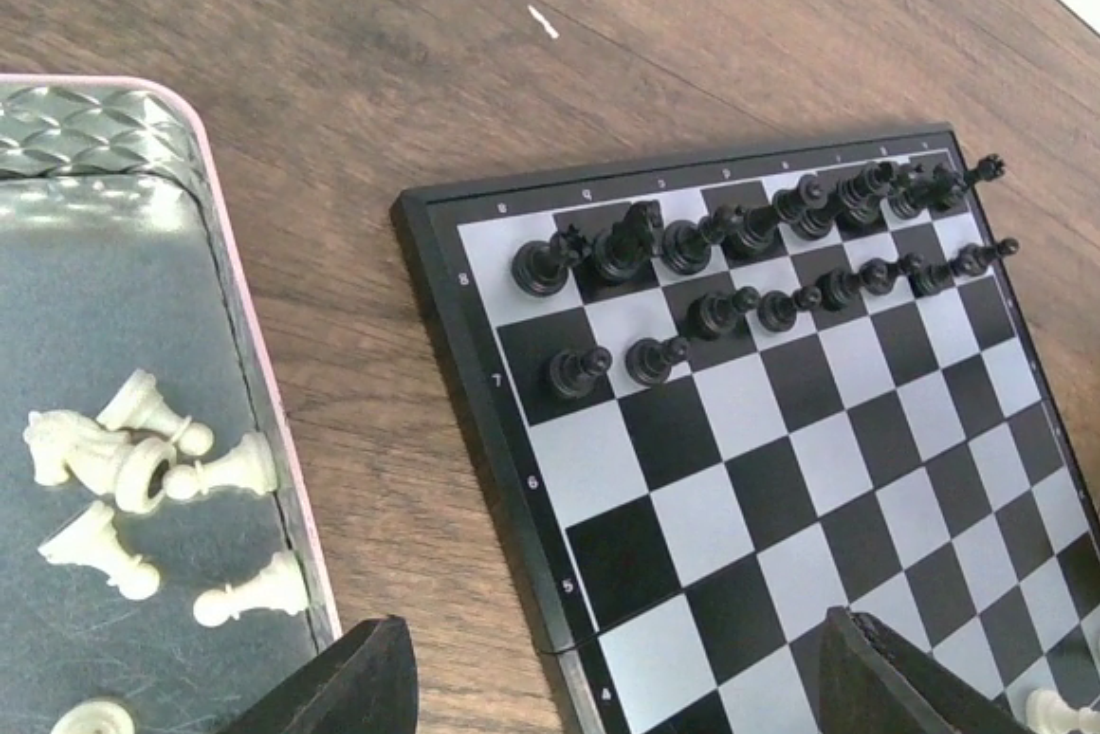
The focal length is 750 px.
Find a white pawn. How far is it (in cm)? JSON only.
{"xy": [86, 543], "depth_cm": 16.4}
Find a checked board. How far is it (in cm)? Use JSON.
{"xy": [869, 458], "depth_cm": 28.6}
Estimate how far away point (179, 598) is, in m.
0.181
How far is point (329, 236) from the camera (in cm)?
22.1
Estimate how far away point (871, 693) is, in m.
0.071
